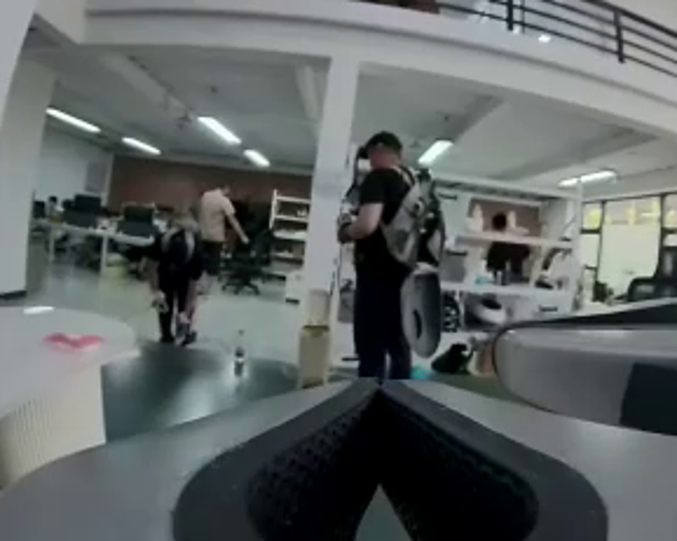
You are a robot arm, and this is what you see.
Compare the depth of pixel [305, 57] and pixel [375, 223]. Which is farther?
pixel [305, 57]
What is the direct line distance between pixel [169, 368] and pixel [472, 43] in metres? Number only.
3.20
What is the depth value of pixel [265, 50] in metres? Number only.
2.32
